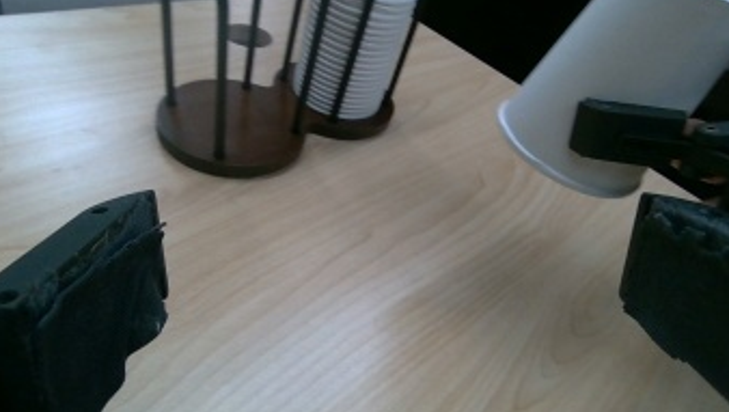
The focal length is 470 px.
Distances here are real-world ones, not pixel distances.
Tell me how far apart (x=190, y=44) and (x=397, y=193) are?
0.242 metres

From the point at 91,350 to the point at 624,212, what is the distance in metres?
0.439

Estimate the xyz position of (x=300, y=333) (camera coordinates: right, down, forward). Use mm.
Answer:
(-33, 66, 242)

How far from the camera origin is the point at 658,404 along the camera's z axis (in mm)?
272

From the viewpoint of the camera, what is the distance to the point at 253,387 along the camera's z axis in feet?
0.708

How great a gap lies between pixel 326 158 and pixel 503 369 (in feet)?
0.617

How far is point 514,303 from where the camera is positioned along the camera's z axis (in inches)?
11.79

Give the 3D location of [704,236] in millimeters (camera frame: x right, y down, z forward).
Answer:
(54, 5, 76)

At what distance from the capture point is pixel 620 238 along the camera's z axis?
1.260ft

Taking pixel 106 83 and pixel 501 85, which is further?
pixel 501 85

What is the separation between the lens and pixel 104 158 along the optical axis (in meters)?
0.292

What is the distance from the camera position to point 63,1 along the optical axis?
1.663 m

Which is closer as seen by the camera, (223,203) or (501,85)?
(223,203)

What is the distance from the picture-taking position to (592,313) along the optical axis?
1.023 feet

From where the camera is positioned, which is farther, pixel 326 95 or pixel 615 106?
pixel 326 95

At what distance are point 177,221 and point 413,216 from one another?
156 millimetres

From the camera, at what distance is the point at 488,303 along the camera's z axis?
29.3cm

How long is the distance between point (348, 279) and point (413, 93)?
0.252 metres

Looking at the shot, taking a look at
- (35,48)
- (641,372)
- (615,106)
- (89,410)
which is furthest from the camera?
(35,48)

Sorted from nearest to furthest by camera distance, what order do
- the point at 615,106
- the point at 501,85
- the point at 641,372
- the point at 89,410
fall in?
the point at 89,410, the point at 615,106, the point at 641,372, the point at 501,85

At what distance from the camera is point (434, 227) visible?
13.00 inches

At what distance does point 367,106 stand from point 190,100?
0.136 meters

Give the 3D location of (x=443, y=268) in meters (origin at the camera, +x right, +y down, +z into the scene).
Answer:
(0.050, 0.040, 0.304)
